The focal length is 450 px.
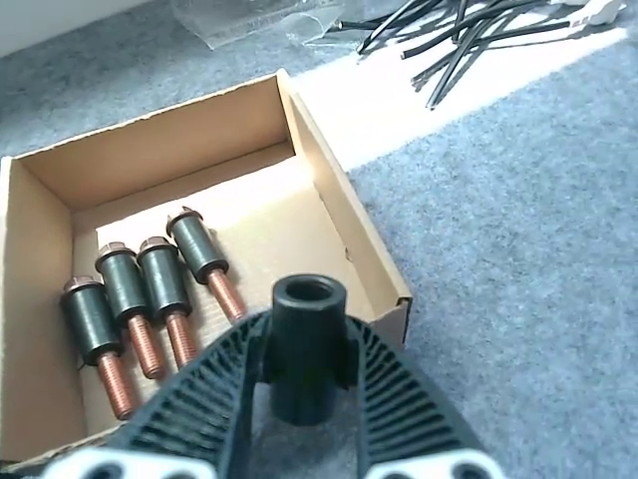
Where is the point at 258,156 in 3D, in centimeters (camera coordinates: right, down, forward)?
(-4.5, -5.3, 28.3)

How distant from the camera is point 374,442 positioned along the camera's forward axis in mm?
82

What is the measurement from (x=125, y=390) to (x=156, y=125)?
13.7 centimetres

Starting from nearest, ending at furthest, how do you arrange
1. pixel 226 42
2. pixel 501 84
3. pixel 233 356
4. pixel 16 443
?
pixel 233 356 < pixel 16 443 < pixel 501 84 < pixel 226 42

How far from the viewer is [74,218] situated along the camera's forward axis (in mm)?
268

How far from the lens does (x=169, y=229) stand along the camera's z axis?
23.8 centimetres

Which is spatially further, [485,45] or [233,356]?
[485,45]

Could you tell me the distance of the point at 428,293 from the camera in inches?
8.80

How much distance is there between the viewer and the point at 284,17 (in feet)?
1.175

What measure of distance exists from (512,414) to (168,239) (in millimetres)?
193

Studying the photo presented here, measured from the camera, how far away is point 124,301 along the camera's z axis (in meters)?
0.214

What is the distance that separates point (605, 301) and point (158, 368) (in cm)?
21.0

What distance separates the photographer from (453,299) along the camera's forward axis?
22.1cm

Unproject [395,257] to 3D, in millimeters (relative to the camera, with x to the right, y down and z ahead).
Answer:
(34, 9, 237)

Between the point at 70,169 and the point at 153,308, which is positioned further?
the point at 70,169

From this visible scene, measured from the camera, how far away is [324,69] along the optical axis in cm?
33.0

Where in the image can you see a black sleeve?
[304,296]

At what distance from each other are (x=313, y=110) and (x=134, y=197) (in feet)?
0.422
